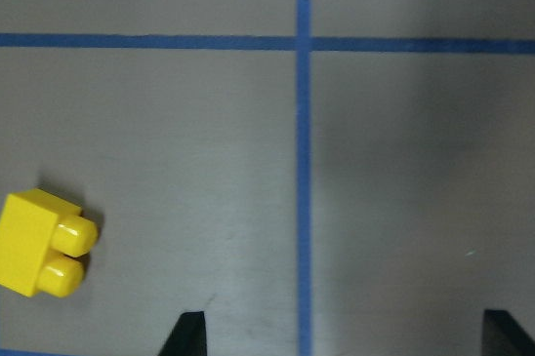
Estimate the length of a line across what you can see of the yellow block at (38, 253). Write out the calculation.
Physical size ≈ 7.1 cm
Opposite edges: (24, 294), (58, 198)
Size in pixels = sqrt((58 - 24)^2 + (294 - 198)^2) = 102 px
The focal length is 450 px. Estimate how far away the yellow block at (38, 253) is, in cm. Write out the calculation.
Distance from the camera = focal length * physical size / size in pixels = 450 * 7.1 / 102 = 31.3 cm
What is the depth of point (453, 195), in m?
0.320
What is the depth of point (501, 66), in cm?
31.4
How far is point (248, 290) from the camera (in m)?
0.334
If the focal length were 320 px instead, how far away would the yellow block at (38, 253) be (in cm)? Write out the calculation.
Distance from the camera = focal length * physical size / size in pixels = 320 * 7.1 / 102 = 22.3 cm
